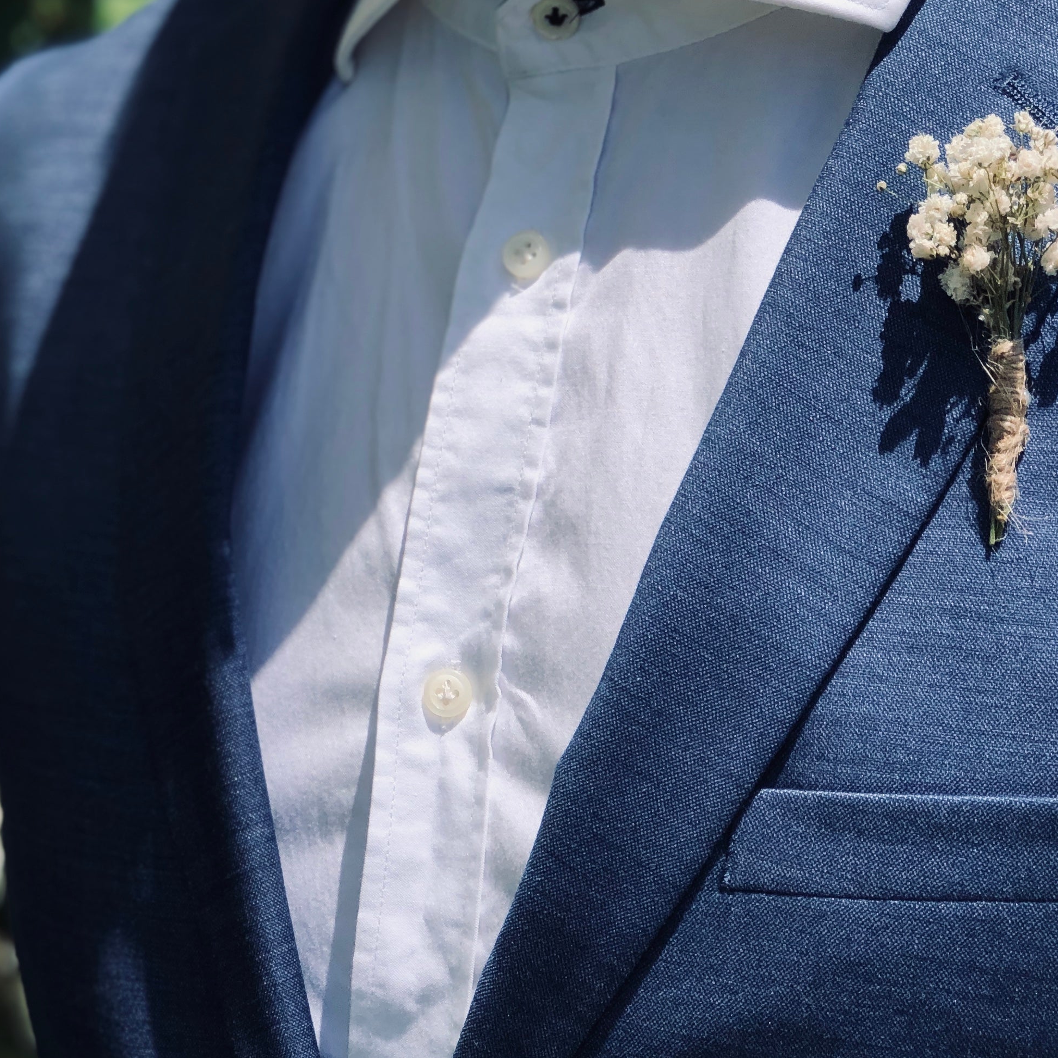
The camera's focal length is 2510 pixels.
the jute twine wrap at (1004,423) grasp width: 0.8 cm
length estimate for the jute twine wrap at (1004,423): 3.8 cm
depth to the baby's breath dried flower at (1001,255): 50.5 cm
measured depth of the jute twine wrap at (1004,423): 50.7 cm
